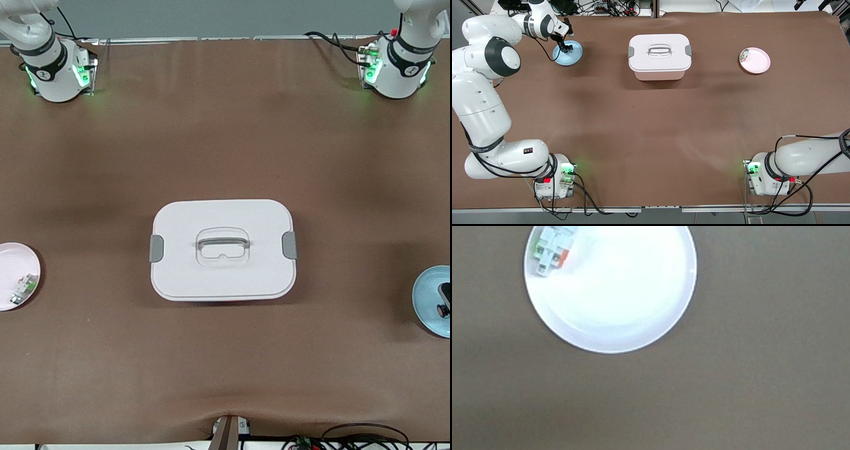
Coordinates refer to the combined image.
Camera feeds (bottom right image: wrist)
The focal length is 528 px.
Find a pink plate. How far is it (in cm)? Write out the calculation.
Location: (631, 279)
Edges: (524, 266), (695, 266)
Span in pixels = 695 − 524 = 171 px
True span ≈ 18.4 cm
Depth = focal length × true span / span in pixels = 528 × 18.4 / 171 = 56.8 cm
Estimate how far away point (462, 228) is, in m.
0.576
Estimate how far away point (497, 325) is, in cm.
59.0
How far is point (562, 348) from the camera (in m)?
0.592
